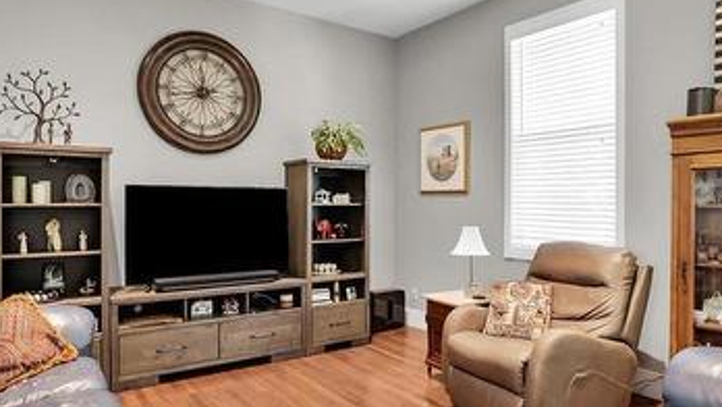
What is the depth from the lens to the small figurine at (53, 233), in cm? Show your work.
Edge pixels: (52, 217), (56, 252)
Real size parallel to the image plane ~ 23.1 cm
Size in pixels = sqrt((56 - 52)**2 + (252 - 217)**2) = 35 px
Focal length ~ 500 px
Depth = focal length * real size / size in pixels = 500 * 23.1 / 35 = 330.0 cm
